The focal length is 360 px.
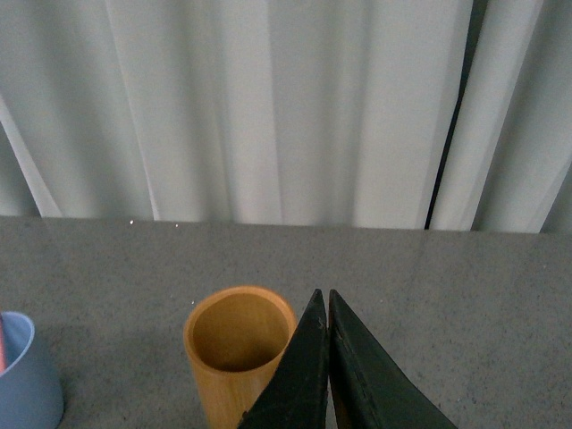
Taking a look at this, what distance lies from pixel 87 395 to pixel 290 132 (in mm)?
390

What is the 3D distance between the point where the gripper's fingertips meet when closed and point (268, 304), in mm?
186

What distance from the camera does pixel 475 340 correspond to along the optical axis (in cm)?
39.6

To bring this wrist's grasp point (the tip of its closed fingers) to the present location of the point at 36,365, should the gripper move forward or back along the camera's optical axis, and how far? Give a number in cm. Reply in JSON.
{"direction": "forward", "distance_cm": 18.1}

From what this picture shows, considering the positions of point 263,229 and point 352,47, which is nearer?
point 352,47

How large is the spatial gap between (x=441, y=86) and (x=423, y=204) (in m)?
0.182

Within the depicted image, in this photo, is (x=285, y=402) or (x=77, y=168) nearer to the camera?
(x=285, y=402)

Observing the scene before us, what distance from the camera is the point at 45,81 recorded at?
0.490 m

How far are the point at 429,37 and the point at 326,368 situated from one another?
0.453 meters

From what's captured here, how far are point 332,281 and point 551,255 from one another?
0.334 meters

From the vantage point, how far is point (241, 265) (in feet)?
1.663

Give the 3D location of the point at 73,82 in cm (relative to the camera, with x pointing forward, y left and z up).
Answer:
(50.4, 30.4, 19.5)

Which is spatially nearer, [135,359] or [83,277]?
[135,359]

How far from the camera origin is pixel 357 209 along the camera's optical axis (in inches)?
22.73

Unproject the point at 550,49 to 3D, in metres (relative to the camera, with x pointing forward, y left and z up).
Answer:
(0.448, -0.335, 0.215)

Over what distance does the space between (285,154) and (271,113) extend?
0.064 metres

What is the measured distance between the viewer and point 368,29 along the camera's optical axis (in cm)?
43.4

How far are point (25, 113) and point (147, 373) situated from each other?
41.4 centimetres

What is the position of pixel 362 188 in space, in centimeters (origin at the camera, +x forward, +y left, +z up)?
(55.4, -11.8, 4.8)

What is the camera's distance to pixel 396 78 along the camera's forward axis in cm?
45.2

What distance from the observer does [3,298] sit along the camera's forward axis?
46.0cm

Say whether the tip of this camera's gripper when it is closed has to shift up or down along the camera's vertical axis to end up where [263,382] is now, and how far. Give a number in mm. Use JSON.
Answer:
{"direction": "down", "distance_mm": 82}

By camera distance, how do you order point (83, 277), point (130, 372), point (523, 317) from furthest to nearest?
point (83, 277) > point (523, 317) > point (130, 372)

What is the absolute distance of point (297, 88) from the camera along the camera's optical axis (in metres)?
0.467

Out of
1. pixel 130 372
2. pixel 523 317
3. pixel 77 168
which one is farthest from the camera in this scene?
pixel 77 168

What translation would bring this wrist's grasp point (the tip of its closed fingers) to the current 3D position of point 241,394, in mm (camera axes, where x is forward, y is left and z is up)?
(129, 37, -91)

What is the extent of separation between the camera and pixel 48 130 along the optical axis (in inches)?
20.76
